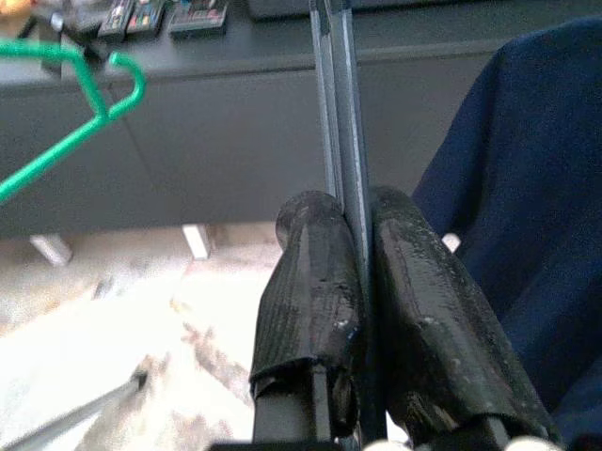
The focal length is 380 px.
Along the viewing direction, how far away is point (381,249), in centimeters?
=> 7.0 cm or so.
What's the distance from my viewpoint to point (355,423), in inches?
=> 2.2 in, roughly.
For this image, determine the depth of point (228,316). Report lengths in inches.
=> About 35.7 in from the camera.
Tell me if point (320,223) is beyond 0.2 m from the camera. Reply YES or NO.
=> NO
